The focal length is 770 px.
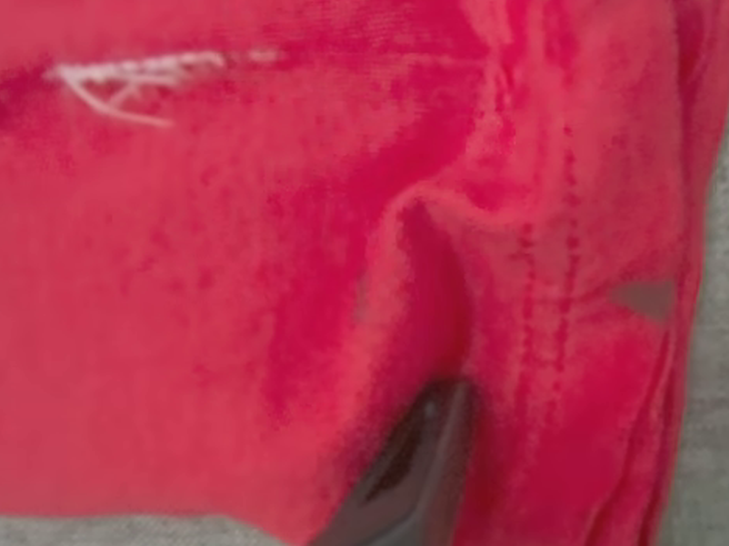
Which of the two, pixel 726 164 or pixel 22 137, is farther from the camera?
pixel 22 137

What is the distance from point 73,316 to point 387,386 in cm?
4.6

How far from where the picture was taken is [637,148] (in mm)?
87

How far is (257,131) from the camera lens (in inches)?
4.34

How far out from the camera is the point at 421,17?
10.3 cm

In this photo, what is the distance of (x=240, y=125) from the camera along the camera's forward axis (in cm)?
11.1

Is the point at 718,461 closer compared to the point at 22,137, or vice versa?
the point at 718,461

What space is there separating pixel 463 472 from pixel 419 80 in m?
0.050

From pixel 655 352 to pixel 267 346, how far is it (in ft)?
0.166

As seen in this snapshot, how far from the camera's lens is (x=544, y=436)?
93 mm

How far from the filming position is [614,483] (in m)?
0.090

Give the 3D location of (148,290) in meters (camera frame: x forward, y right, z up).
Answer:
(0.115, -0.027, -0.003)

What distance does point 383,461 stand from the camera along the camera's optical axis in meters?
0.090

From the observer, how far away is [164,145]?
115 millimetres

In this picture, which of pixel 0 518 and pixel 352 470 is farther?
pixel 0 518

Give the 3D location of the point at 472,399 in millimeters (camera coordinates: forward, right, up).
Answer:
(99, 13, -16)

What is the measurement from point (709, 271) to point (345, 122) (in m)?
0.051

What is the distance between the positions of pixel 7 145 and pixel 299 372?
0.052 metres

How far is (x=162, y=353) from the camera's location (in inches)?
4.50

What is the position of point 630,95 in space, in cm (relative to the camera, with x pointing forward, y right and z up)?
(8.7, 3.0, 2.1)

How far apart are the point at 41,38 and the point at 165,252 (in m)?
0.033
